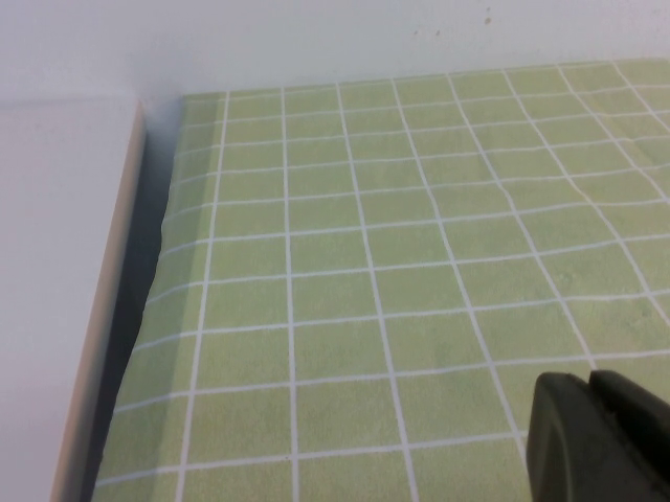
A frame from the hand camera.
1. How much farther than pixel (534,319) is pixel (605,175) from the camera?
Depth-wise, pixel (605,175) exceeds pixel (534,319) by 106mm.
2. How much farther than pixel (482,310) is pixel (527,145) from the camera?
Depth-wise, pixel (527,145) exceeds pixel (482,310) by 137mm.
3. How much farther than pixel (627,281) is pixel (245,99) from the camera?
Depth-wise, pixel (245,99) exceeds pixel (627,281) by 208mm.
4. How much distance separates the camera from pixel (402,270)?
The camera is separated from pixel (402,270) by 384mm.
5. How much is the distance from pixel (245,99) to pixel (482,310)?
The real-world distance between pixel (245,99) and pixel (482,310) is approximately 323mm.
6. I need the actual distance from pixel (527,145) to pixel (605,175), not the on-screen one.
Measured in 3D, the distance from pixel (527,145) to pixel (605,175) is 64mm.
7. Work out how far pixel (534,319) is from pixel (627,281).
A string stretched from pixel (534,319) to pixel (627,281) would measure 65mm.
